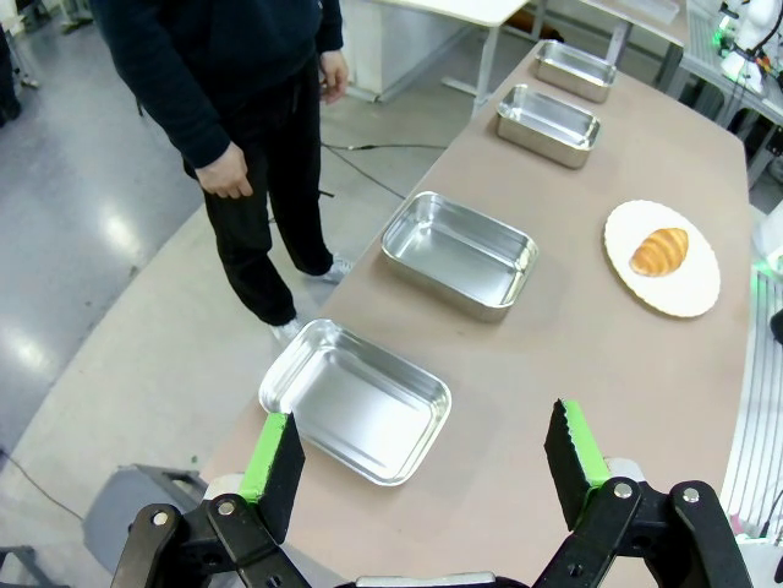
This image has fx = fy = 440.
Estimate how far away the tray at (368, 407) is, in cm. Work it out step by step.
Real size ≈ 13.0 cm
Edge pixels: (324, 451), (384, 351)
Apparent size = sqrt((384 - 324)^2 + (451 - 351)^2) = 117 px
Distance from the camera = focal length * real size / apparent size = 440 * 13.0 / 117 = 48.9 cm
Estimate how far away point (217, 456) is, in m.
0.46
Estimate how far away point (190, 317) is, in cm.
157.5
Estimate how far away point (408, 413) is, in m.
0.50
